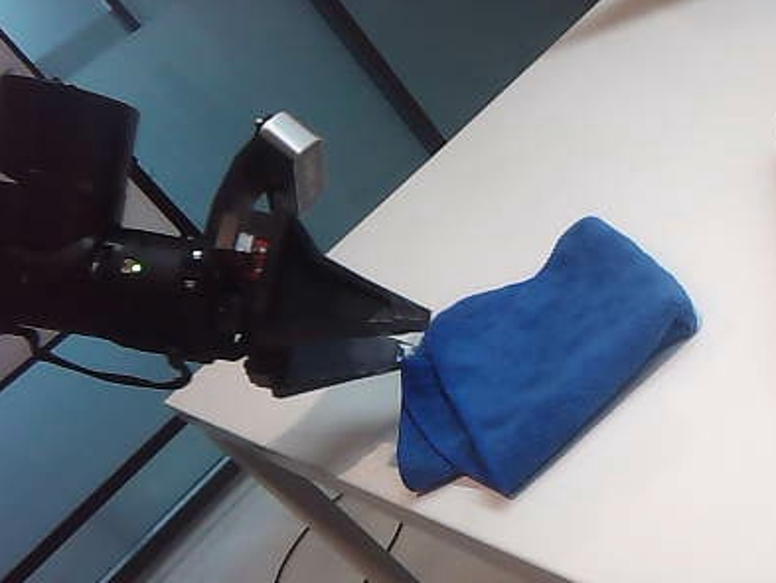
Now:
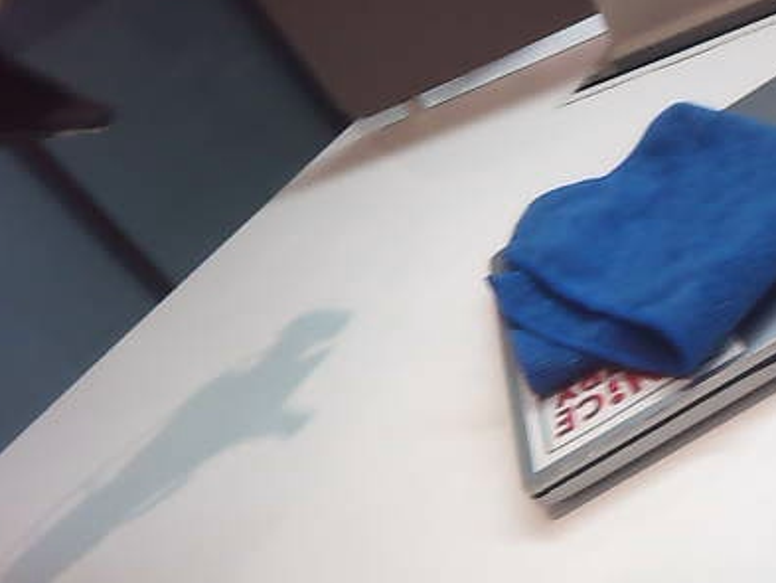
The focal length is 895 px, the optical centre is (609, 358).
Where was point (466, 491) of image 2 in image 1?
[754, 352]
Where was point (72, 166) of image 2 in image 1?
[358, 17]
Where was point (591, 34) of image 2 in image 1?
out of view
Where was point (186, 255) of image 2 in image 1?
[452, 109]
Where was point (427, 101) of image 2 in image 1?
out of view
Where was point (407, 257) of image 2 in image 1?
[688, 113]
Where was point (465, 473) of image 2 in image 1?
[752, 335]
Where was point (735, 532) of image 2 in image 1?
out of view
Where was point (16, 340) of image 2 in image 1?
hidden
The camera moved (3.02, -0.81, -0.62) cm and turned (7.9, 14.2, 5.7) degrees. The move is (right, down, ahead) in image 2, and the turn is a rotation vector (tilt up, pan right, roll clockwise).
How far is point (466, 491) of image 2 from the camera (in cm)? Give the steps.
Same point in image 1: (754, 352)
Lens distortion: small
With the camera's turn undone = (754, 352) rotated by (-7.9, -14.2, -5.7) degrees = (536, 473)
Shift in x = 536 - 466 = 70 px
Pixels from centre = 536 - 609 = -73 px
Depth = (focal length × move right - pixels from centre × move ahead) / shift = (895 × 3.02 - (-73) × (-0.62)) / 70 = (2702.9 - 45.26) / 70 = 2657.64 / 70 = 38.0 cm
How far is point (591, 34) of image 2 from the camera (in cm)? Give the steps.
Same point in image 1: out of view, so can't triangulate
Depth ≈ 90.1 cm
